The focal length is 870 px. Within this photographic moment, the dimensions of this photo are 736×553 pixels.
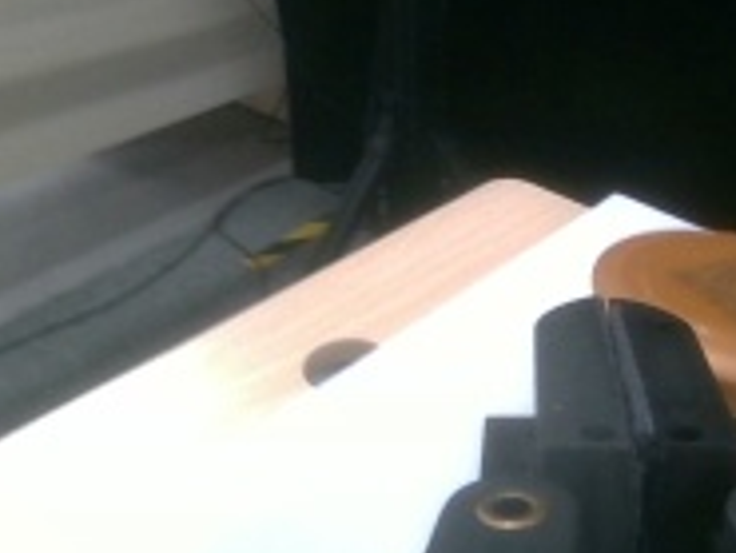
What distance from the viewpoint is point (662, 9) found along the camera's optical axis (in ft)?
3.242

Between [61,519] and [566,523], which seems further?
[61,519]

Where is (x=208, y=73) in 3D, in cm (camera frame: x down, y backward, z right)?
(-38.6, -174.9, -29.2)

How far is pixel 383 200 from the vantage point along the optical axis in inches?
62.19

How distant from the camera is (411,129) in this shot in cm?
146.6

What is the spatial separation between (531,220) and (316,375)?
217 mm

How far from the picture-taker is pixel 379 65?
1.434m

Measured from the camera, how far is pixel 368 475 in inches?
15.95

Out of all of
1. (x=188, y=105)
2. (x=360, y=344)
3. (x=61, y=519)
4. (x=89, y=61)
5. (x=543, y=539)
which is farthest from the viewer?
(x=188, y=105)

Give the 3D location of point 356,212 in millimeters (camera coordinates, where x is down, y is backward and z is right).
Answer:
(-110, -1538, -14)

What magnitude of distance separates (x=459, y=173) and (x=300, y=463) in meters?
1.083

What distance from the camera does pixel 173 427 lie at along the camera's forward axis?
46.6 cm

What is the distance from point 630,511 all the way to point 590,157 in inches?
45.55

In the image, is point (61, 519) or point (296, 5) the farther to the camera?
point (296, 5)

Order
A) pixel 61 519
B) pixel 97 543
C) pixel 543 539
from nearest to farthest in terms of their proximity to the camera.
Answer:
pixel 543 539 < pixel 97 543 < pixel 61 519

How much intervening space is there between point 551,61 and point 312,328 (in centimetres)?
77.6

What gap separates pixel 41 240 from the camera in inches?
71.68

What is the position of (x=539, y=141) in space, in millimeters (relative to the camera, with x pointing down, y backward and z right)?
(-199, -1257, 253)

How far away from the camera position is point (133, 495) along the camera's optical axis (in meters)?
0.423

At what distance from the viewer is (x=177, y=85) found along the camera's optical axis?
1706 mm

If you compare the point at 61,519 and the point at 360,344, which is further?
the point at 360,344

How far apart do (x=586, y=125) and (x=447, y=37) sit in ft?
0.952

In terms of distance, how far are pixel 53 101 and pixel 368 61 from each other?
1.702 ft
